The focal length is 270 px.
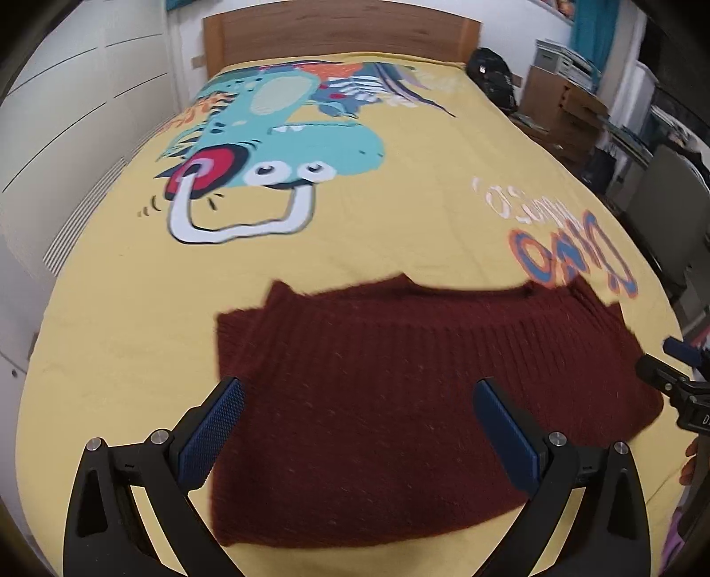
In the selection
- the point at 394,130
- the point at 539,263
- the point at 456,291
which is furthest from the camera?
the point at 394,130

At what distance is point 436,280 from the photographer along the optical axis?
0.299 m

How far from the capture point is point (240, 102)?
0.697 meters

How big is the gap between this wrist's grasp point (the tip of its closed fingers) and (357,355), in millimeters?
106

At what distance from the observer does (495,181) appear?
17.96 inches

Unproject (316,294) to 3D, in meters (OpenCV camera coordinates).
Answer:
(-0.038, -0.004, 0.258)

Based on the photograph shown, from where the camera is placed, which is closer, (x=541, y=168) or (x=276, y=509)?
(x=276, y=509)

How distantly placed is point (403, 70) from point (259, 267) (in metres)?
1.199

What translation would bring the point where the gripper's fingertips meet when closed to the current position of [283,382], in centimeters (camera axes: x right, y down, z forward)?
(-6.1, 3.5, 8.7)

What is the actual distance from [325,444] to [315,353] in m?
0.079

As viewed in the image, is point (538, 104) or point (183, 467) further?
point (538, 104)

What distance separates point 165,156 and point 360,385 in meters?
0.714

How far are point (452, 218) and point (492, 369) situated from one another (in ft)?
0.747

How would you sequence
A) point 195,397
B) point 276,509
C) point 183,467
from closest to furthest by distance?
point 183,467, point 276,509, point 195,397

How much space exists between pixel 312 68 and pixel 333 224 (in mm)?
1064

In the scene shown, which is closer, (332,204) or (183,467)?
(183,467)

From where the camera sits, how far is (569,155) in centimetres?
121.1

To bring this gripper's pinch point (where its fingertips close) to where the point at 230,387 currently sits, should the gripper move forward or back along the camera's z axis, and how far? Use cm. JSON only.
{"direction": "back", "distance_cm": 3.4}

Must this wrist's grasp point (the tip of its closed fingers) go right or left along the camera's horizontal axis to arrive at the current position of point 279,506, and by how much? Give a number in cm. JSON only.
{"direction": "left", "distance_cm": 5.9}

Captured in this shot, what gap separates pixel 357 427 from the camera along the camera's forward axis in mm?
204

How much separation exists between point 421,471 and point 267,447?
0.410 ft

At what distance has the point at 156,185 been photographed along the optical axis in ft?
1.376

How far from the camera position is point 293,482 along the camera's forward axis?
0.174 meters

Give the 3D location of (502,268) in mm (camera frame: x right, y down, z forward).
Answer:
(188, -40, 318)

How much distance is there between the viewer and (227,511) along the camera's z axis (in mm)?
148

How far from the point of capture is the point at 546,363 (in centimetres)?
23.5

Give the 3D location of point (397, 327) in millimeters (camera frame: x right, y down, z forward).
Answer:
(38, 26, 250)
